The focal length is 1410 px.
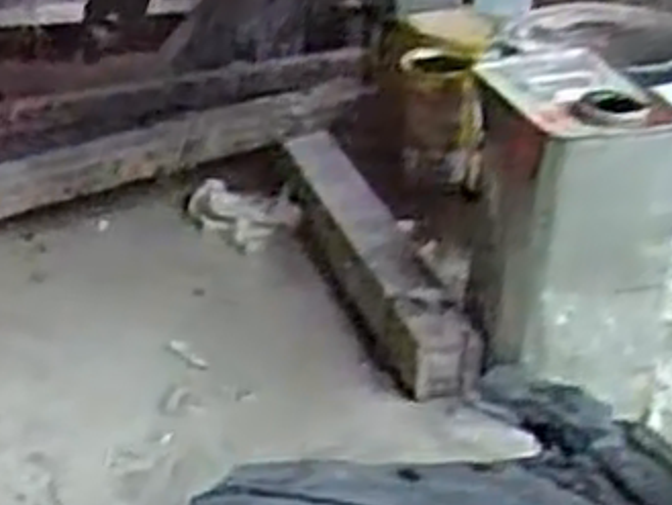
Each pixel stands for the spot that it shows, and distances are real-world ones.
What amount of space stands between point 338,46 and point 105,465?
57.6cm

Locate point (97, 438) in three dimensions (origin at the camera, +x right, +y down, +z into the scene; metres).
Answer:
(-0.172, 0.134, 1.007)

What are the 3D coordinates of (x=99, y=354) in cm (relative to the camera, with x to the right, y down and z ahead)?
(-18.6, 8.1, 110.4)

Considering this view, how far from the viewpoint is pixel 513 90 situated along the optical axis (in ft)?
3.44

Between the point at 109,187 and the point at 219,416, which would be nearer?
the point at 219,416

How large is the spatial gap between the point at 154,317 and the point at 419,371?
237 mm

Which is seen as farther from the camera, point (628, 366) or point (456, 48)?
point (456, 48)

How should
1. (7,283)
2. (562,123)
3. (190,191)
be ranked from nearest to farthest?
(562,123), (7,283), (190,191)

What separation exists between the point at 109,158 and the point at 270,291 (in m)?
0.22

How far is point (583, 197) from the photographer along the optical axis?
3.232 feet

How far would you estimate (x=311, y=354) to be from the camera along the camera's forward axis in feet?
3.66

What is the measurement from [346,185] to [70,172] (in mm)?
252

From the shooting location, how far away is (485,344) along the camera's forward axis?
1.07 meters

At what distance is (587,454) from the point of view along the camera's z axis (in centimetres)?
64.5

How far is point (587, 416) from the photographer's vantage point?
662mm

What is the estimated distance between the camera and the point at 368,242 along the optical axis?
118.8 cm

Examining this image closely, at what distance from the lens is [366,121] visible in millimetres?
1382

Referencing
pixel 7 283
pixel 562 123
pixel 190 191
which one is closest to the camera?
pixel 562 123

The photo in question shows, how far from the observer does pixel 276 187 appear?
1.32 meters

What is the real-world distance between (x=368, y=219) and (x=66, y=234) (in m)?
0.27

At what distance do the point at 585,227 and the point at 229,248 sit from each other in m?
0.38

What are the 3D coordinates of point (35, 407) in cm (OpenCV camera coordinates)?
(-22.0, 11.4, 102.2)
